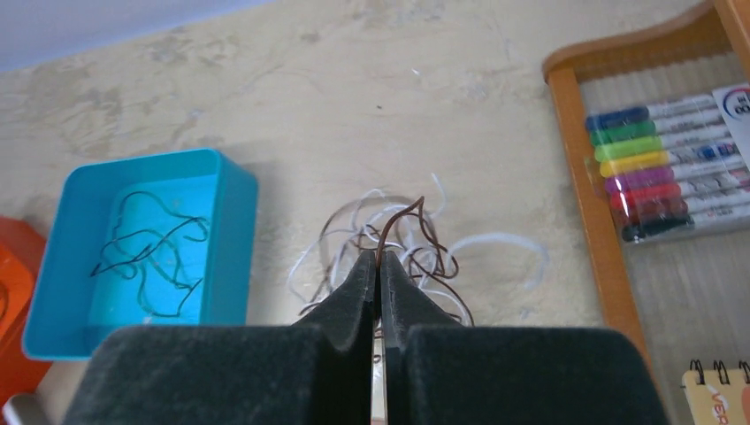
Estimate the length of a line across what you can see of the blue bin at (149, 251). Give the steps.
Actual size ≈ 19.7 cm
Edge pixels: (41, 267), (252, 239)
Size in pixels = sqrt((252 - 41)^2 + (267 - 239)^2) = 213 px
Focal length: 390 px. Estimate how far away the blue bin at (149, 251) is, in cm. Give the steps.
Depth = focal length * actual size / size in pixels = 390 * 19.7 / 213 = 36.1 cm
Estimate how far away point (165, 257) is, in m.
0.39
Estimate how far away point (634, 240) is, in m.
0.26
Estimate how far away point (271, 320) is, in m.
0.34
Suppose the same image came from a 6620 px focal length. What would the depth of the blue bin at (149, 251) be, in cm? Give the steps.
Depth = focal length * actual size / size in pixels = 6620 * 19.7 / 213 = 612.3 cm
